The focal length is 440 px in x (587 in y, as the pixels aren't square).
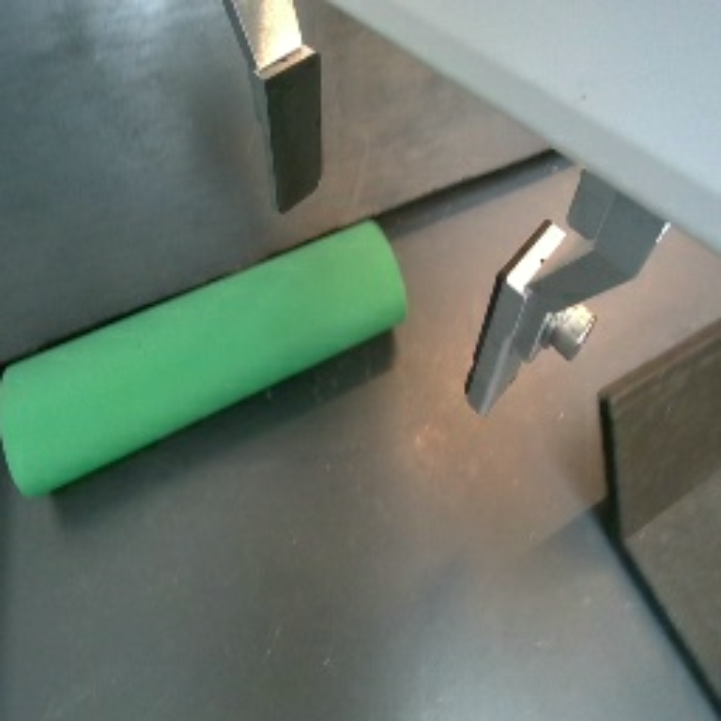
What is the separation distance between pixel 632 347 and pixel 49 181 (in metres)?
0.261

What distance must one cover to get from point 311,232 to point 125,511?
0.122m

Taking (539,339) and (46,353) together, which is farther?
(46,353)

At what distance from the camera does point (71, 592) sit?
149 mm

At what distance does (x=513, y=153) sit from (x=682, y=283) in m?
0.099

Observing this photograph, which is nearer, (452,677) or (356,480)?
(452,677)

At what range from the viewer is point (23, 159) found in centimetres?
18.0

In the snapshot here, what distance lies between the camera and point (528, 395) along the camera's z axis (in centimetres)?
18.7

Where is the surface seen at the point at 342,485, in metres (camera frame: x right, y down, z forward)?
(-0.004, 0.035, 0.168)

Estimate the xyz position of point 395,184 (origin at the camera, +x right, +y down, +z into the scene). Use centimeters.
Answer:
(2.2, -6.9, 22.6)

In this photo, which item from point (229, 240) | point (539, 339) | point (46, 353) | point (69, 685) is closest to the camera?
point (539, 339)

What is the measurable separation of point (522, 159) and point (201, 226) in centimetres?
17.7

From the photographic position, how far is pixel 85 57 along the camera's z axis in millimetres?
185

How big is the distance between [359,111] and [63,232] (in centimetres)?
14.1

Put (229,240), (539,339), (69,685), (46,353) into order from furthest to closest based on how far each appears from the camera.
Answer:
(229,240) → (46,353) → (69,685) → (539,339)

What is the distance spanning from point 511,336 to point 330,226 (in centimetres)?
12.4

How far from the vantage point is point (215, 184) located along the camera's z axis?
20.2 cm

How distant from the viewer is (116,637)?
143 millimetres

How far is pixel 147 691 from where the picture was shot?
136 millimetres

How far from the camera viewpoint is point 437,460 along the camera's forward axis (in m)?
0.173

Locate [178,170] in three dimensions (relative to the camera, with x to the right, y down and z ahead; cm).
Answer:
(-7.8, -6.5, 19.7)

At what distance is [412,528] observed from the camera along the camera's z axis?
16.0 centimetres

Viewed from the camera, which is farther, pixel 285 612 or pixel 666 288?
pixel 666 288
